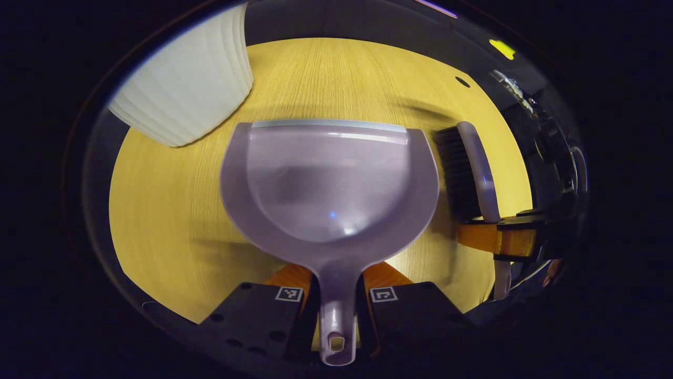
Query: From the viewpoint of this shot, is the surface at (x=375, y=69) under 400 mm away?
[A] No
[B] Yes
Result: B
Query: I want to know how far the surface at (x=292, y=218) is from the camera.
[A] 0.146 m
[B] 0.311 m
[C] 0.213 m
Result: A
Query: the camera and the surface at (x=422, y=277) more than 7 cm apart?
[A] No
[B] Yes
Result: B
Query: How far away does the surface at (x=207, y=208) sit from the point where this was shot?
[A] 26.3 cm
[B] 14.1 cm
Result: B
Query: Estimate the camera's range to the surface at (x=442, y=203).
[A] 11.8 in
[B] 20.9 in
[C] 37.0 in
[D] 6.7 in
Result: D
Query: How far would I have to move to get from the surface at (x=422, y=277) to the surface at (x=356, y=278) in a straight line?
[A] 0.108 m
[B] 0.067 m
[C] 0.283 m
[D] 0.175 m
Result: A
